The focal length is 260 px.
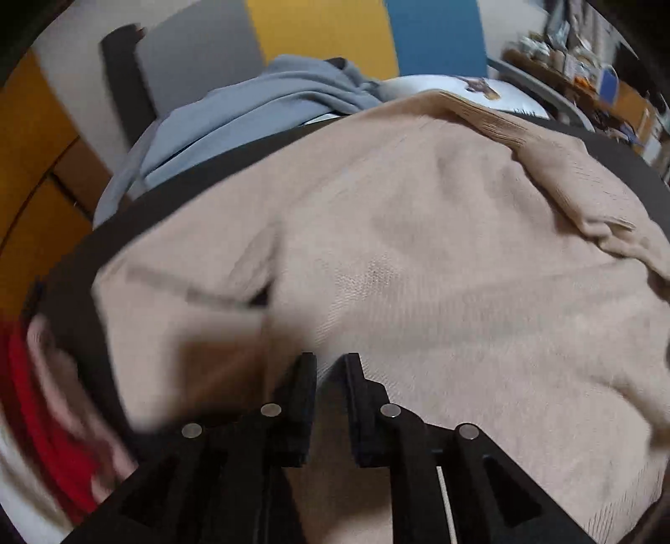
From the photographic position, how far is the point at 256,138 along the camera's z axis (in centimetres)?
46.1

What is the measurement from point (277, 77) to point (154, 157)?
15.10 inches

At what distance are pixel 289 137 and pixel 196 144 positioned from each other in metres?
0.336

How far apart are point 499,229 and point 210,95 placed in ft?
2.784

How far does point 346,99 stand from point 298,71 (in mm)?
175

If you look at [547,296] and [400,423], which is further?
[547,296]

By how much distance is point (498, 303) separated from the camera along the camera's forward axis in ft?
0.450

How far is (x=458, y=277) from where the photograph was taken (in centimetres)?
15.0

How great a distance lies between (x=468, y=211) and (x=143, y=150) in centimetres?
74.0

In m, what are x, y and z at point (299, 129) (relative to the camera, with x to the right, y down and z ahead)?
(-0.042, -0.219, 0.299)

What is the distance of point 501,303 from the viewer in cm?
13.7

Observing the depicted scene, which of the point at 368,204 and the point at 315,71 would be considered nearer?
the point at 368,204

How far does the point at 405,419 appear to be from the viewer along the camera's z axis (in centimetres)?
7.3

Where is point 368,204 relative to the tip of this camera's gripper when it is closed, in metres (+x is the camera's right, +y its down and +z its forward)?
(0.029, -0.100, 0.056)

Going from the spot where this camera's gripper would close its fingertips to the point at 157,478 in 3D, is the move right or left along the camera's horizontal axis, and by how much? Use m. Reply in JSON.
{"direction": "left", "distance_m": 0.046}

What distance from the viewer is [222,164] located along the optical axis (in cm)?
29.5

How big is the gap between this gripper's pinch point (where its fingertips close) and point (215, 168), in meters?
0.301

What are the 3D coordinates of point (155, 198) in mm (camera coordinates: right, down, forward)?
(-258, -136, 297)

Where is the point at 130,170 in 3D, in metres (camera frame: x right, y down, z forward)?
(-0.475, -0.288, 0.424)

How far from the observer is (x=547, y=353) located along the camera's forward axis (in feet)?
0.394

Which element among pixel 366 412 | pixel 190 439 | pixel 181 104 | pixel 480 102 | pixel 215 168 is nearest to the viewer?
pixel 190 439

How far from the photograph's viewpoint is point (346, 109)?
19.61 inches

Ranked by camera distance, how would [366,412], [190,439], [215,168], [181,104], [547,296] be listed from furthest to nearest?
[181,104] > [215,168] > [547,296] > [366,412] > [190,439]

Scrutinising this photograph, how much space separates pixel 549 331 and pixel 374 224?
148 mm

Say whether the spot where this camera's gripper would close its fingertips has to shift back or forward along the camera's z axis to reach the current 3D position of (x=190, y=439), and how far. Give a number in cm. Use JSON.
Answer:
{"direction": "back", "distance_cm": 7.1}

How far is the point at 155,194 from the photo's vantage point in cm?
30.2

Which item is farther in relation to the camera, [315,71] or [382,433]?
[315,71]
